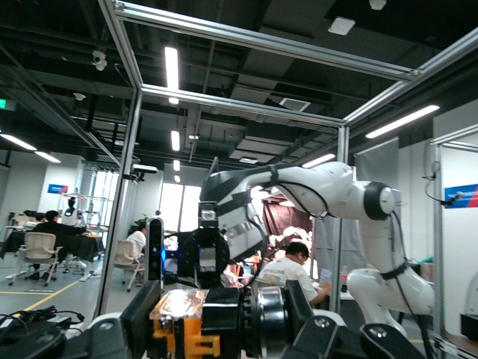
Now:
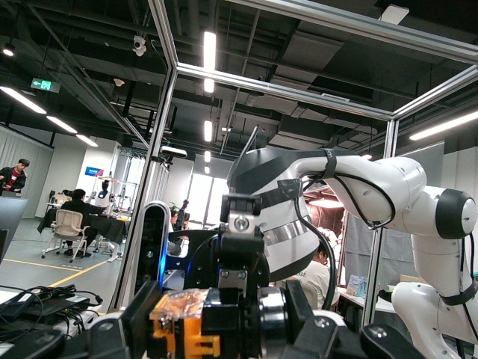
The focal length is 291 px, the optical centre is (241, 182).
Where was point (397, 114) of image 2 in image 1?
[347, 120]
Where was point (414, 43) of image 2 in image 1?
[350, 65]
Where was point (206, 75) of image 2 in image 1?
[170, 95]
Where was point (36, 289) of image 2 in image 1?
[16, 313]
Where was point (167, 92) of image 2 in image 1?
[134, 113]
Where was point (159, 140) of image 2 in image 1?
[129, 160]
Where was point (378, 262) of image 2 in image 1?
[340, 254]
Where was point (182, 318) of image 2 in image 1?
moved
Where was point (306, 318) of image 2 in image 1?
on the gripper
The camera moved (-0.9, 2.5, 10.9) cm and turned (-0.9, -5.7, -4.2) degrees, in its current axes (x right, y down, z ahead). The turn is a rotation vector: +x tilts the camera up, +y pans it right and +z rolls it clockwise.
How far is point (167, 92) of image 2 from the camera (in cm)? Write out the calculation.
In image 1: (134, 113)
Lens distortion: small
With the camera's turn undone = (134, 113) rotated by (0.9, 5.7, 4.2) degrees = (171, 104)
Shift in y = 104 − 92 = 12 px
Pixels from centre = 104 − 182 = -78 px
Depth = (focal length × move down − pixels from centre × move ahead) / shift = (291 × 2.5 − (-78) × 10.9) / 12 = (727.5 − (-850.2)) / 12 = 1577.7 / 12 = 131.5 cm
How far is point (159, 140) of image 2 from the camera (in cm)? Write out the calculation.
In image 1: (129, 160)
Lens distortion: small
With the camera's turn undone = (129, 160) rotated by (0.9, 5.7, 4.2) degrees = (163, 149)
Shift in y = 149 − 140 = 9 px, too small to triangulate
Estimated depth ≈ 131.2 cm
